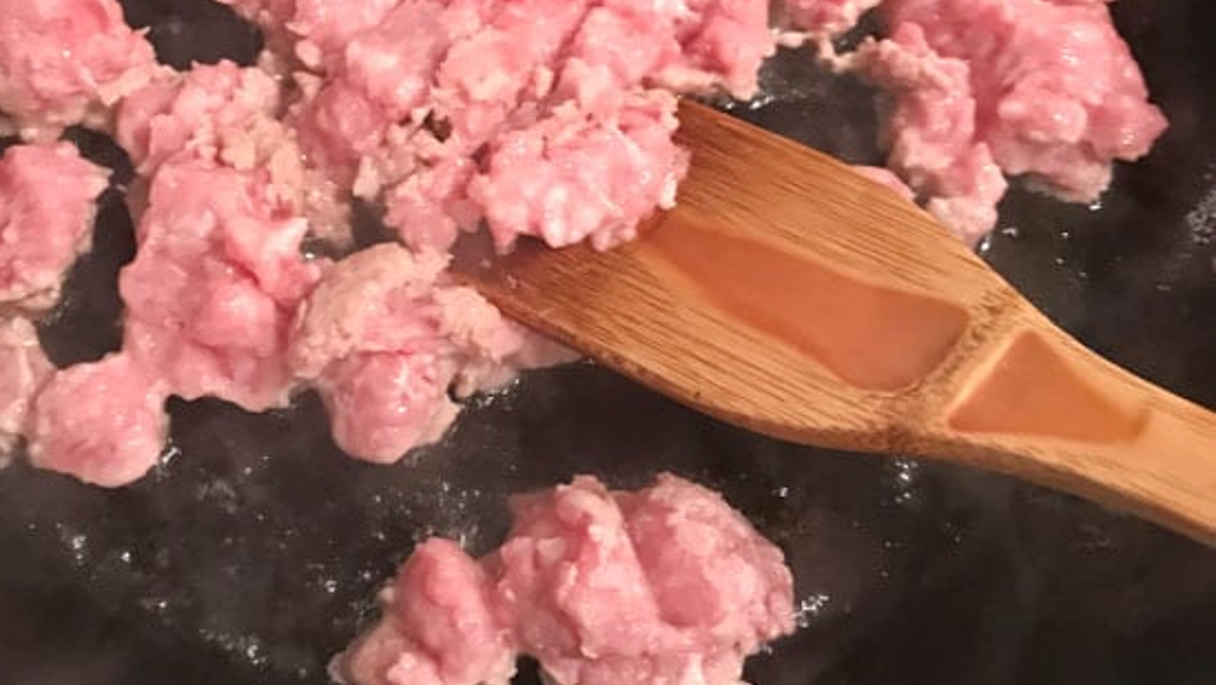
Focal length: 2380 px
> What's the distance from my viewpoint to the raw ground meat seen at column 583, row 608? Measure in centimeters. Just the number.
41.8
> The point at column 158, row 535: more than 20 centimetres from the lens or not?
yes
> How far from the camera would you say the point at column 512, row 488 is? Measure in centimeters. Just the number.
44.9
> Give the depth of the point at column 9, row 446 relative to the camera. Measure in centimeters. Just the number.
44.8
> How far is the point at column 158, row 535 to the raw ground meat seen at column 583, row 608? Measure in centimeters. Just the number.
8.3
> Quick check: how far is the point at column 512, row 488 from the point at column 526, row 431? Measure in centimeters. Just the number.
1.2
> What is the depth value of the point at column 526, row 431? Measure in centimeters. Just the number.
45.5
